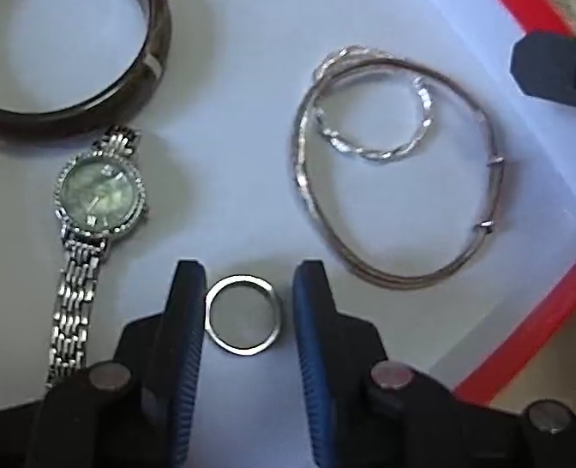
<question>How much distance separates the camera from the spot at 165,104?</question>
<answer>about 0.144 meters</answer>
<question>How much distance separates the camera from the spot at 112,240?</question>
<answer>about 0.132 meters</answer>
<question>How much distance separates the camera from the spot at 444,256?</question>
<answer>about 0.151 meters</answer>
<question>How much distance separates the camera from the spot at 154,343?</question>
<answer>about 0.093 meters</answer>
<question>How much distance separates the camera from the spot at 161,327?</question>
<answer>about 0.098 meters</answer>
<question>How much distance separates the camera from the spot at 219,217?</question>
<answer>about 0.140 meters</answer>
